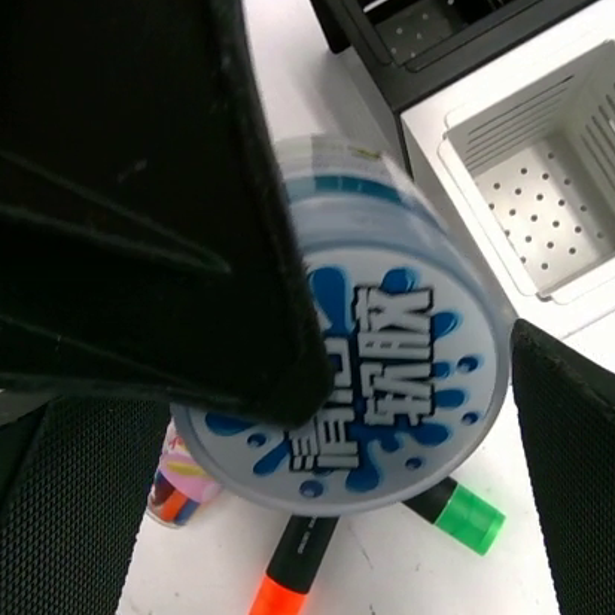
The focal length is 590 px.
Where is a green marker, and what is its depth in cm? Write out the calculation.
Location: (450, 507)
Edge pixels: (443, 530), (469, 492)
Size in the image = √((469 - 443)² + (530 - 492)²) = 46 px
True size ≈ 2.5 cm
Depth = focal length × true size / size in the image = 590 × 2.5 / 46 = 32.1 cm
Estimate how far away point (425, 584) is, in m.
0.334
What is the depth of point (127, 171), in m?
0.071
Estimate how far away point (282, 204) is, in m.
0.079
